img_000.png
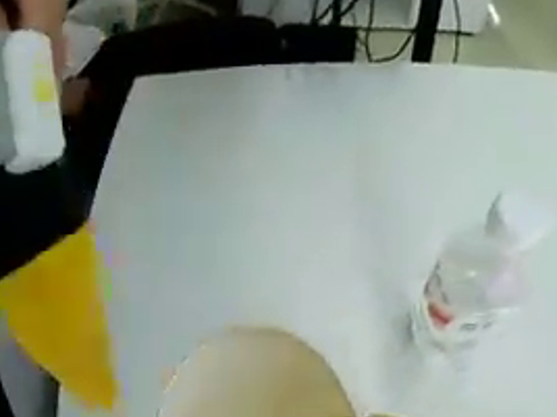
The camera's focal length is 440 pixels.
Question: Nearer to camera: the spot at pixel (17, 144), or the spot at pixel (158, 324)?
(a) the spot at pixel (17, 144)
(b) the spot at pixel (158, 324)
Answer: (a)

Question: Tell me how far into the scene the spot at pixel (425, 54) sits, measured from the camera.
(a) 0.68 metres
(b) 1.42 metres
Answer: (a)

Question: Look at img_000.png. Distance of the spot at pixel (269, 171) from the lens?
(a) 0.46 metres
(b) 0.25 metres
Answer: (a)

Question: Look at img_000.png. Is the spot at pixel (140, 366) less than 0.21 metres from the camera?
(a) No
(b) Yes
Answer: (a)

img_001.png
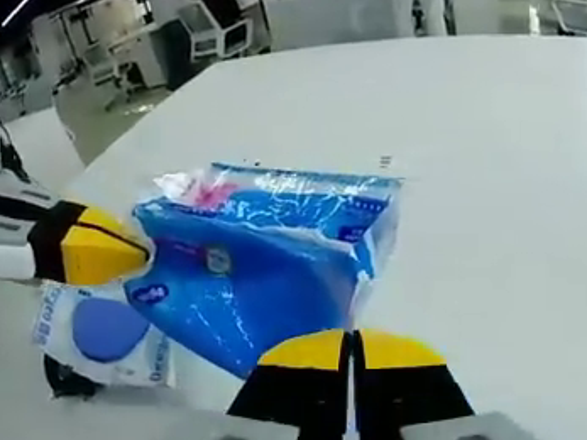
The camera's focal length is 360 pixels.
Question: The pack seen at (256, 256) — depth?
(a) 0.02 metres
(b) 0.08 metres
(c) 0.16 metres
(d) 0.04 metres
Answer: (c)

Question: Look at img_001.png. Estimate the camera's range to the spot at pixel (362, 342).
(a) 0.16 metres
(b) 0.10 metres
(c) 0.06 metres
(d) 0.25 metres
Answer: (b)

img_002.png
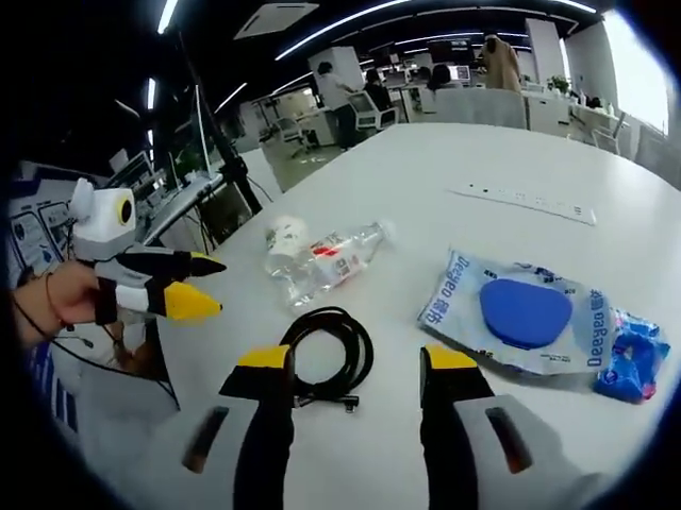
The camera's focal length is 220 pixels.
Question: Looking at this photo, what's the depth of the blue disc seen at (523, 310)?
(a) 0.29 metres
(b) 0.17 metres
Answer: (b)

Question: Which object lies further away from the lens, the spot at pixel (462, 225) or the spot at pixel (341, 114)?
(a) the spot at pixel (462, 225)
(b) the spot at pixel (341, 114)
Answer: (b)

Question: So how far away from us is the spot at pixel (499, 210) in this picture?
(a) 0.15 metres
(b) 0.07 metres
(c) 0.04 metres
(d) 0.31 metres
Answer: (d)

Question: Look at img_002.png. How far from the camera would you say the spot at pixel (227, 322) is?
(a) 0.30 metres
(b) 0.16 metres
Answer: (a)

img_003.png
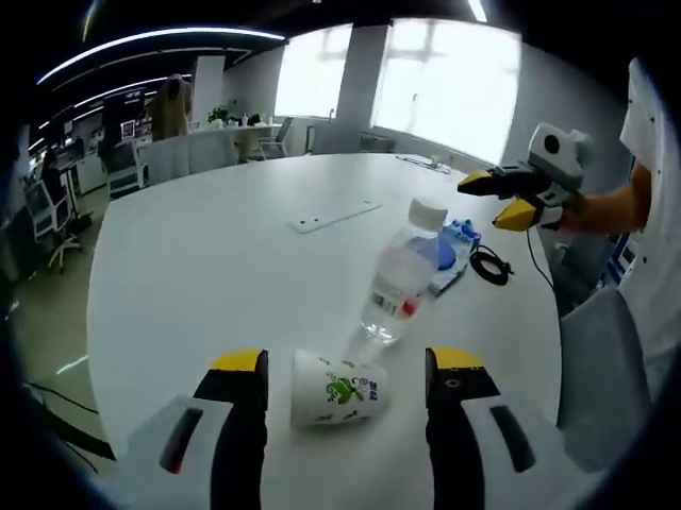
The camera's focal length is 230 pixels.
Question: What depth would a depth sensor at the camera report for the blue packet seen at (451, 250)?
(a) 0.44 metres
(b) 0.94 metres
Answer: (a)

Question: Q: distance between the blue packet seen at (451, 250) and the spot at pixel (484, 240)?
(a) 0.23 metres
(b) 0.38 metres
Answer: (a)

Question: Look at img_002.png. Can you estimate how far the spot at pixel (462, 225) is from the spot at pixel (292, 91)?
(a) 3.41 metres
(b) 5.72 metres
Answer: (b)

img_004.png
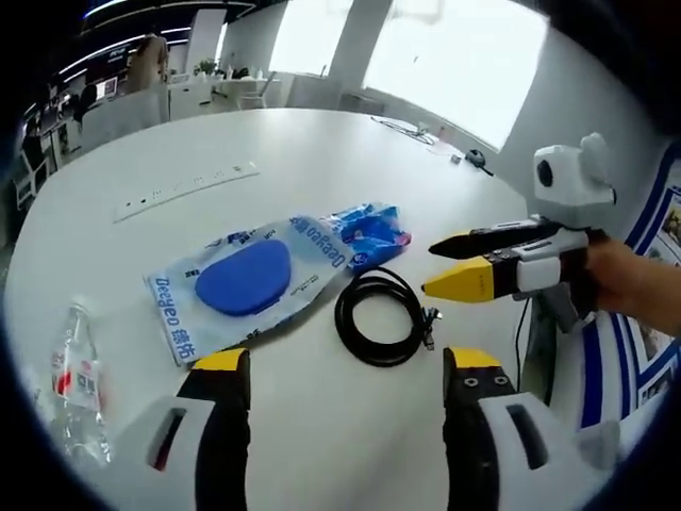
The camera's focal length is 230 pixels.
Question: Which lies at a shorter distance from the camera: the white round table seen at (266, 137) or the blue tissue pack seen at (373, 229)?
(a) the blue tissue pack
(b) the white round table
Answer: (a)

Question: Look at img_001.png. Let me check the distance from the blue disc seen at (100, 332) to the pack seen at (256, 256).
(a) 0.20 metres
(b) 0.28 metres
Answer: (b)

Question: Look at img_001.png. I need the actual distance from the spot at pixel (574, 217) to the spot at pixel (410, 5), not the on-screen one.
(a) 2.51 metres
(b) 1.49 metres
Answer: (a)

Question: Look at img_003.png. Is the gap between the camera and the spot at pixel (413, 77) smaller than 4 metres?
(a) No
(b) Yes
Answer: (b)

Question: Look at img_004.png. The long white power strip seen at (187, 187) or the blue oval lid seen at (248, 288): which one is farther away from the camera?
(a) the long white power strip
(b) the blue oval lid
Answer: (a)

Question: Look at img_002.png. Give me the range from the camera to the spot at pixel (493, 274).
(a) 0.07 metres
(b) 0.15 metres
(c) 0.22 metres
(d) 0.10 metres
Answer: (c)

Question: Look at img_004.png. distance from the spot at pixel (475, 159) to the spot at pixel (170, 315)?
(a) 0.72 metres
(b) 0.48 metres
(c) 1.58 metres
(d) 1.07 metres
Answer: (c)

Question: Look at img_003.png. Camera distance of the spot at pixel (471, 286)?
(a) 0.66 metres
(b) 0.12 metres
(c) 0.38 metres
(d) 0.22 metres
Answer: (c)

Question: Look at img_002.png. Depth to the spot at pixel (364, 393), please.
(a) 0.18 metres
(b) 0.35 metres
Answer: (a)

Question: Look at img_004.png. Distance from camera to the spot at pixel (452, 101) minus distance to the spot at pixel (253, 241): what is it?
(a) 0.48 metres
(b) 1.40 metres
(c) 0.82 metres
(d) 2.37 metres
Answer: (b)

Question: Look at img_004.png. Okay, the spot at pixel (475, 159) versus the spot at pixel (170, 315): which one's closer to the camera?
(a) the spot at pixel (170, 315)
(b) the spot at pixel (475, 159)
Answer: (a)

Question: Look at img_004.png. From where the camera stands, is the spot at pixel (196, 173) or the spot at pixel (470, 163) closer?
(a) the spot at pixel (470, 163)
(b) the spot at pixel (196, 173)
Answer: (b)

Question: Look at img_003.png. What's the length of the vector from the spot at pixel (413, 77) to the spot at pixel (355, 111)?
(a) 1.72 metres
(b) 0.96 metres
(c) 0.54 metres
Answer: (b)

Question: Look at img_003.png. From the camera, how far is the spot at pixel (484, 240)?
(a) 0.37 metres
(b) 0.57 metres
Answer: (b)

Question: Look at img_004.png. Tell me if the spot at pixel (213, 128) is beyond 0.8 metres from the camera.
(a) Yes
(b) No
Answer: (b)

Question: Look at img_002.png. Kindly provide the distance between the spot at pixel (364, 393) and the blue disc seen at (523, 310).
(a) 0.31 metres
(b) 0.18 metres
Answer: (b)

